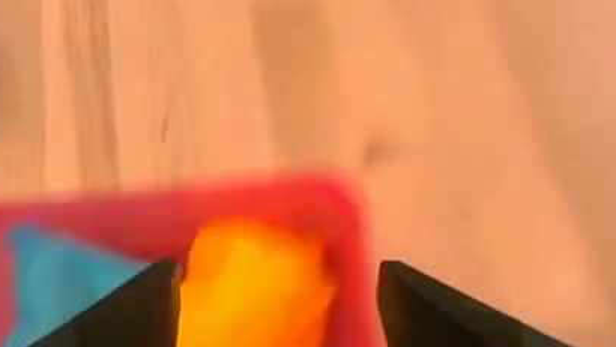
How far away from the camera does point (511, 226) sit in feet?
0.86

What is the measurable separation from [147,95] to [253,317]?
0.16 m

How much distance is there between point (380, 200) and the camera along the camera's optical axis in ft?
0.87

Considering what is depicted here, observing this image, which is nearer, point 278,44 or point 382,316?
point 382,316

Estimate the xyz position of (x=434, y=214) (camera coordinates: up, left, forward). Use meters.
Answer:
(-0.021, -0.065, 0.263)

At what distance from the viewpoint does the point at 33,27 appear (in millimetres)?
310

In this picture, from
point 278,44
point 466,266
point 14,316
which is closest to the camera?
point 14,316

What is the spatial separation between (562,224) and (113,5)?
29.5 centimetres

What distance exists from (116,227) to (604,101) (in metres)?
0.26

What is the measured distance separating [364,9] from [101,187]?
190mm

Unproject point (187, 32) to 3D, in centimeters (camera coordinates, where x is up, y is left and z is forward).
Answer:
(8.9, 7.7, 30.6)

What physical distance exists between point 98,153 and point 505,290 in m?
0.23

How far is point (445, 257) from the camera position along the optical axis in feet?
0.84

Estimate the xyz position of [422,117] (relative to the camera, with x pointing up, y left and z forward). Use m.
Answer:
(0.030, -0.062, 0.283)

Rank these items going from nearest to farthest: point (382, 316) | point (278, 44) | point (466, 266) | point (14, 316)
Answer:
point (382, 316), point (14, 316), point (466, 266), point (278, 44)

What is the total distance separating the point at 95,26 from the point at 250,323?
0.745ft

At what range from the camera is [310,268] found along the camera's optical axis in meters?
0.21

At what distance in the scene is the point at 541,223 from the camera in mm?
262

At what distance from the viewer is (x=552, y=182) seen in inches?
10.59

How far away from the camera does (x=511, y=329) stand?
73mm

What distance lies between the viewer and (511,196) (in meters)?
0.27

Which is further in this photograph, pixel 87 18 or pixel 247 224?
pixel 87 18
